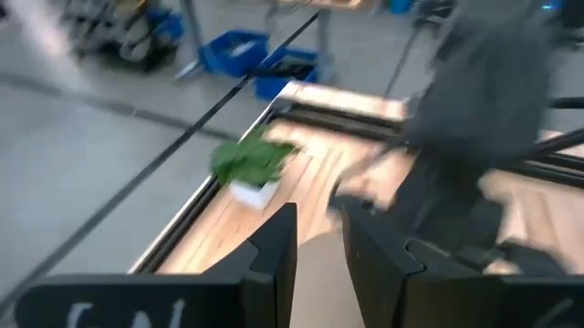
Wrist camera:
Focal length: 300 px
Does the spot at pixel (119, 223) appear closer to the camera than the spot at pixel (557, 185) in this picture? Answer yes or no.
Answer: no
From this vantage point, how far off is the spot at pixel (216, 64)?
Answer: around 2.63 meters
How far into the scene is the spot at pixel (446, 209), counting from the camera?
Answer: around 0.20 meters
I want to know how far the spot at pixel (557, 185) is from the spot at pixel (1, 134).
Answer: around 3.05 meters
